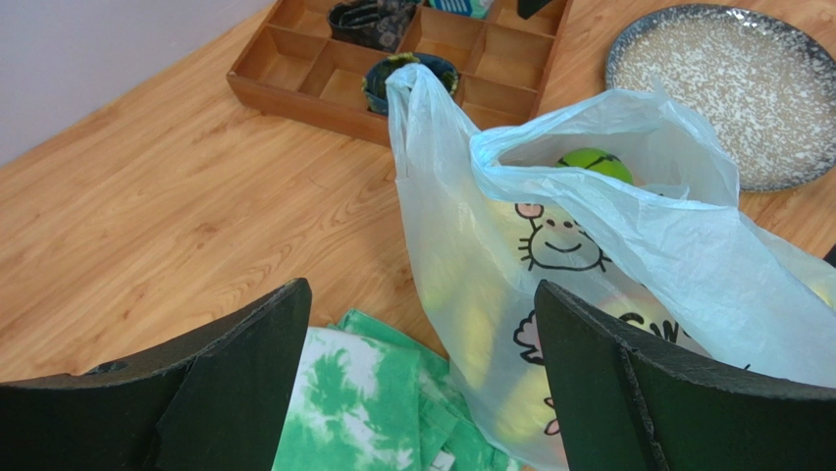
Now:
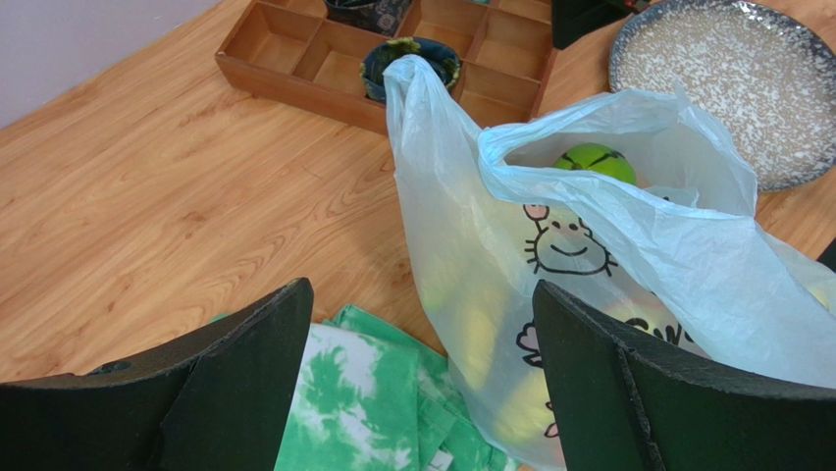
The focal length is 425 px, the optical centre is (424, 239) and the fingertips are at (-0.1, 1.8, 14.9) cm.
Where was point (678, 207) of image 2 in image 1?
[661, 198]
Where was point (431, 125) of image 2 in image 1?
[431, 126]
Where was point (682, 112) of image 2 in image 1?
[662, 106]
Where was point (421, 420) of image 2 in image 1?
[423, 421]
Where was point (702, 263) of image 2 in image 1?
[688, 253]
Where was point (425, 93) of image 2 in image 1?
[426, 97]
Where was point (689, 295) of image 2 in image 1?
[678, 286]
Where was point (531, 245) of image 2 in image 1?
[525, 243]
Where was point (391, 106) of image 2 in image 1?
[392, 114]
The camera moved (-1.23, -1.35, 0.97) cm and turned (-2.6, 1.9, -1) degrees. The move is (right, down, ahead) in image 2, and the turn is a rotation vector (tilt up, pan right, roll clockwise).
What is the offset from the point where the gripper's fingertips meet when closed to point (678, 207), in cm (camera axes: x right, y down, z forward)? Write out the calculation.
Match in image 1: (661, 198)
Lens distortion: small
Without the rotation = (661, 198) rotated by (2.6, -1.9, 1) degrees = (645, 183)
Shift in x = 645 - 678 = -33 px
Pixels from centre = 645 - 424 = 221 px
Depth = (focal length × move right - pixels from centre × move ahead) / shift = (425 × (-1.23) - 221 × 0.97) / (-33) = (-522.75 - 214.37) / (-33) = -737.12 / (-33) = 22.3 cm
Right of the camera = (x - centre x) × depth / focal length = (678 - 424) × 22.3 / 425 = 13.3 cm
Down from the camera = (y - centre y) × depth / focal length = (207 - 239) × 22.3 / 425 = -1.7 cm
Offset = (right, down, depth) - fingertips = (13.3, -1.7, 22.3) - (-0.1, 1.8, 14.9) = (13.4, -3.5, 7.4) cm
Between the fingers? no
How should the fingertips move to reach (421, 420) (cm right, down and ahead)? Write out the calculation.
Match in image 1: (423, 421)
Lens distortion: small
Without the rotation = (423, 421) rotated by (2.6, -1.9, 1) degrees = (406, 399)
Shift in y = 399 - 420 = -21 px
Pixels from centre = 399 - 239 = 160 px
Depth = (focal length × move down - pixels from centre × move ahead) / shift = (425 × (-1.35) - 160 × 0.97) / (-21) = (-573.75 - 155.2) / (-21) = -728.95 / (-21) = 34.7 cm
Right of the camera = (x - centre x) × depth / focal length = (421 - 424) × 34.7 / 425 = -0.2 cm
Down from the camera = (y - centre y) × depth / focal length = (420 - 239) × 34.7 / 425 = 14.8 cm
Offset = (right, down, depth) - fingertips = (-0.2, 14.8, 34.7) - (-0.1, 1.8, 14.9) = (-0.1, 13.0, 19.8) cm
Between the fingers? no
